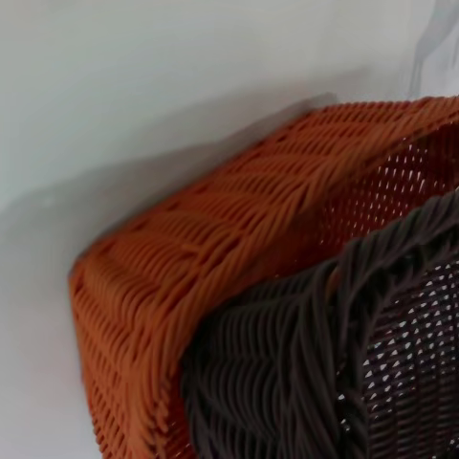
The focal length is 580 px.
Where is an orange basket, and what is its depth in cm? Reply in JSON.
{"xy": [349, 167], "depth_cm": 26.5}
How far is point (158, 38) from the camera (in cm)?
25.9
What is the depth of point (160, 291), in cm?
22.2
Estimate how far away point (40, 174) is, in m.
0.245
